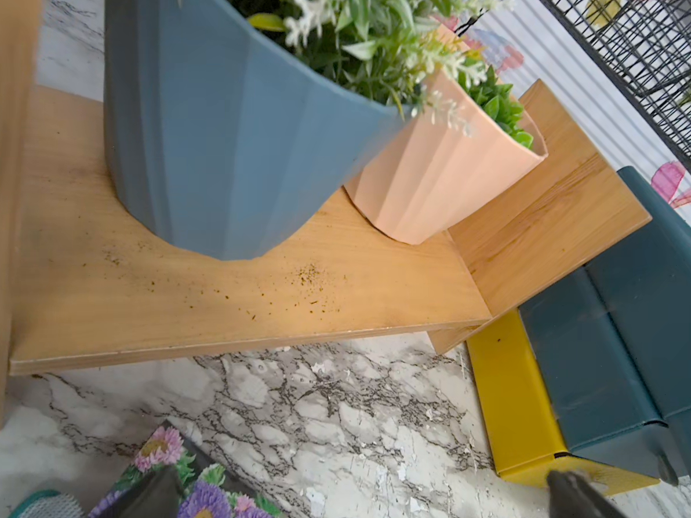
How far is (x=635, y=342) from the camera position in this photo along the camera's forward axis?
0.29 m

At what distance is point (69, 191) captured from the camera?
0.19m

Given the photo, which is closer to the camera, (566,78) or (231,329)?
(231,329)

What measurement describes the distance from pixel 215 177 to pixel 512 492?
375 millimetres

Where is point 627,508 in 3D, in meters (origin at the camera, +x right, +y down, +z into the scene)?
(0.342, 0.283, 0.453)

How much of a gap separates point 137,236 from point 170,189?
0.142 feet

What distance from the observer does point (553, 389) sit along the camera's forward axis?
0.33 m

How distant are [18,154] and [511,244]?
0.35 meters

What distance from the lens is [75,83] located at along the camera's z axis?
0.34 m

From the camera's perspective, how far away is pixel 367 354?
0.35m

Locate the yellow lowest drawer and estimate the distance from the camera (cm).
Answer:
(515, 396), 36.0 cm

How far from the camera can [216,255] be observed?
211mm

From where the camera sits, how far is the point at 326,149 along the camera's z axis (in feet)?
0.50

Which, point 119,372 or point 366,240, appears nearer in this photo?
point 119,372

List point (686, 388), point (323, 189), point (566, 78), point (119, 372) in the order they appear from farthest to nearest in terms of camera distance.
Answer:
1. point (566, 78)
2. point (686, 388)
3. point (119, 372)
4. point (323, 189)

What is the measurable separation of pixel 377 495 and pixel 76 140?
11.03 inches

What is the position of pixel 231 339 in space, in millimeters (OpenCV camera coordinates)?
(-57, 38, 198)

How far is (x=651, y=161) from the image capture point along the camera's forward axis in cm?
51.2
